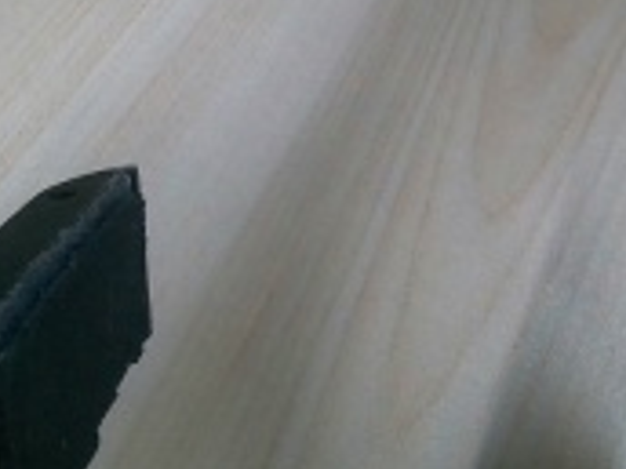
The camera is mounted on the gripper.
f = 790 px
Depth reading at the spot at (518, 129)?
Approximately 5.9 in.
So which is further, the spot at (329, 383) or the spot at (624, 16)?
The spot at (624, 16).
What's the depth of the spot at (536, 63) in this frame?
Approximately 6.2 in.
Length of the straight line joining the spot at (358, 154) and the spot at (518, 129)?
Approximately 1.3 in.
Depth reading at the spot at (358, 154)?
Approximately 5.8 in.
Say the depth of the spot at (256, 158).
Approximately 5.7 in.
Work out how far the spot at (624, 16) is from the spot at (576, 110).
Approximately 1.1 in.
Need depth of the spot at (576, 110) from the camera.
Approximately 6.0 in.
